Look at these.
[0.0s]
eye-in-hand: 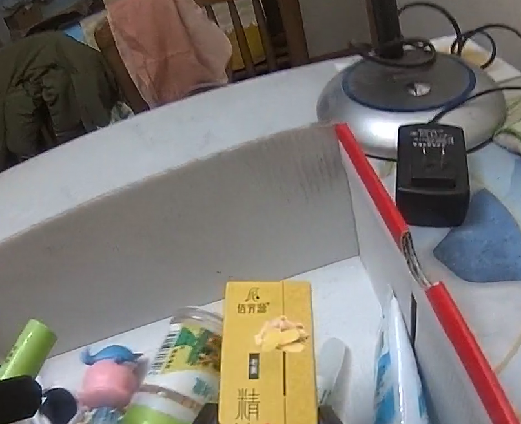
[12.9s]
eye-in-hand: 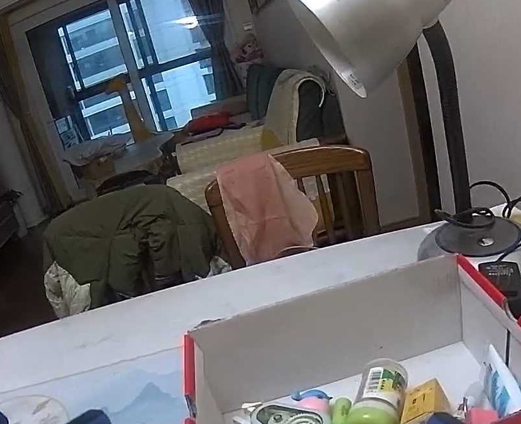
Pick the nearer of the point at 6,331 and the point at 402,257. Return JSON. {"value": "point at 402,257"}
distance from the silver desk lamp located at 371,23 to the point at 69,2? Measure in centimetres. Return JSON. {"value_cm": 510.1}
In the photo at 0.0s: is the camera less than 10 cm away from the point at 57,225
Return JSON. {"value": false}
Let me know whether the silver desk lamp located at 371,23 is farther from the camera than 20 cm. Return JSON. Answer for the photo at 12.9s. {"value": true}
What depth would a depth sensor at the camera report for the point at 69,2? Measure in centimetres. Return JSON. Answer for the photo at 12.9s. {"value_cm": 454.8}
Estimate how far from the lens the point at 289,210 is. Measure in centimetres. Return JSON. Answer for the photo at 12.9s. {"value_cm": 132.4}
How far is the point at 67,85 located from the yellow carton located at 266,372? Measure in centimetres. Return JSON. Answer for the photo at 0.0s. {"value_cm": 116.9}
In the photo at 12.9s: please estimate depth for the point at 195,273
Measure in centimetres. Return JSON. {"value_cm": 142.0}
